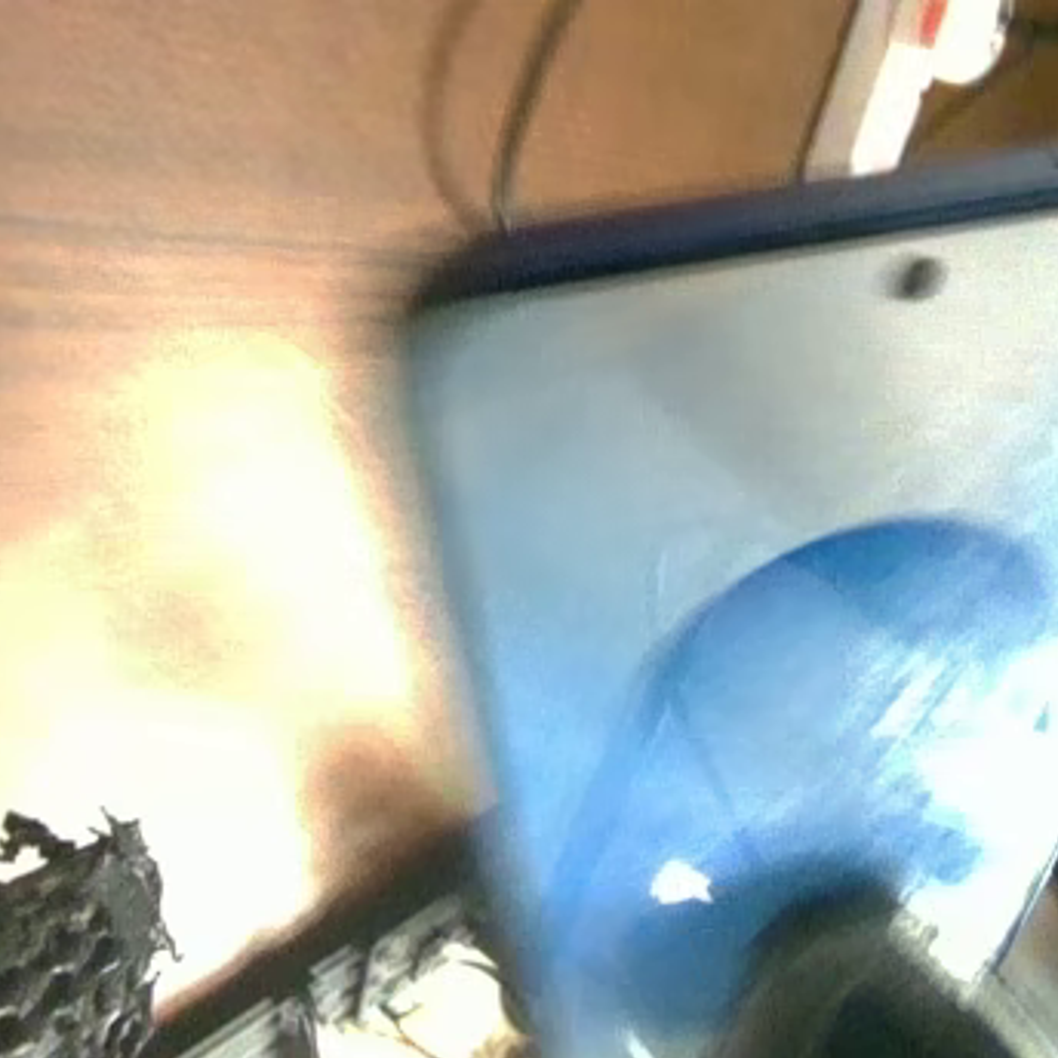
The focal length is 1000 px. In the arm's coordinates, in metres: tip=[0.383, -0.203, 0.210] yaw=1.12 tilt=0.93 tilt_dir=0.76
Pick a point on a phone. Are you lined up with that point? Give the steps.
Phone: at (835, 702)
Going straight down, the gripper lands at: (503, 811)
Error right in the picture ~ 0.032 m
Error up in the picture ~ 0.003 m
Picture right, in the arm's axes = (cos(yaw), sin(yaw)) = (cos(1.12), sin(1.12)) = (0.436, 0.900)
Picture up, in the arm's axes = (-sin(yaw), cos(yaw)) = (-0.900, 0.436)
Move = error right * picture right + error up * picture up = 0.032 * (0.436, 0.900) + 0.003 * (-0.900, 0.436) = (0.011, 0.030) m
Goal = tip + move = (0.383, -0.203) + (0.011, 0.030) = (0.394, -0.173) m
Distance to move = sqrt(0.011**2 + 0.030**2) = 0.032 m
Lined up (within 0.02 m)? 0.032 >= 0.02, so no
